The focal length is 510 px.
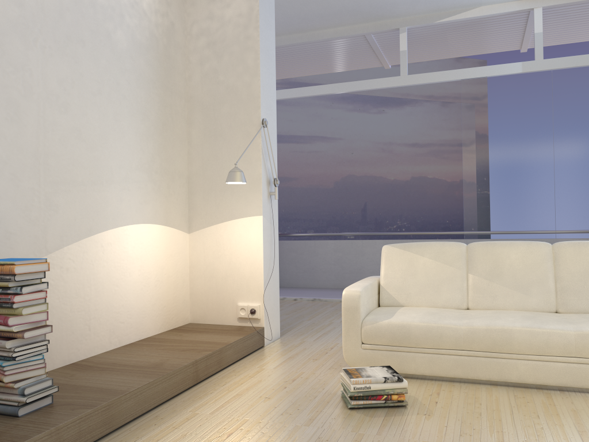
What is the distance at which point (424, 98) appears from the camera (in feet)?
42.0

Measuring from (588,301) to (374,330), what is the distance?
1451 millimetres

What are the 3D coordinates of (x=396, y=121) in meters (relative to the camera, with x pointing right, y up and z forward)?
(2.41, 2.34, 12.04)

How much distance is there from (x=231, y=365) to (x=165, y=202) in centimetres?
142

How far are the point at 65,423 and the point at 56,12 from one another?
238 centimetres

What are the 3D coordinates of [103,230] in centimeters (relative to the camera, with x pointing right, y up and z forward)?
(-130, -6, 347)

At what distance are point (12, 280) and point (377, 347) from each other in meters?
2.16

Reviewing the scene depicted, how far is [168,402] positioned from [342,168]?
9088 mm

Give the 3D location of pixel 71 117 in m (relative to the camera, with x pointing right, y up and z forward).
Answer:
(-1.41, 0.65, 3.21)

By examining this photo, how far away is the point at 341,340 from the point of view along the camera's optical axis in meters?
4.40

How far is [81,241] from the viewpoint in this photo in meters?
3.28

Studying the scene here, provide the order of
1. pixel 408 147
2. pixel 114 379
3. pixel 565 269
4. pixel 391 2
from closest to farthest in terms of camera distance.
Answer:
1. pixel 114 379
2. pixel 565 269
3. pixel 391 2
4. pixel 408 147

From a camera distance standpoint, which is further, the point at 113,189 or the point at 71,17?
the point at 113,189

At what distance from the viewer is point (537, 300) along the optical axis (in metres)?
3.51

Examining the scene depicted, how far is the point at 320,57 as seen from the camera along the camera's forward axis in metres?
7.59

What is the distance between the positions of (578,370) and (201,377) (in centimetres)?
226

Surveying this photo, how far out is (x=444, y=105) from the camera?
1252 centimetres

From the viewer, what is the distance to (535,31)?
19.3ft

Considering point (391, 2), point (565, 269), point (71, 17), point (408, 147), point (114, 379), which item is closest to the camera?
point (114, 379)

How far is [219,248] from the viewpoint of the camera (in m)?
4.38

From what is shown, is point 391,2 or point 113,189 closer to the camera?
point 113,189

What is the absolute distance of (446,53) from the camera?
7502mm

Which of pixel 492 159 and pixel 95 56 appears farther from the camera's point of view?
pixel 492 159
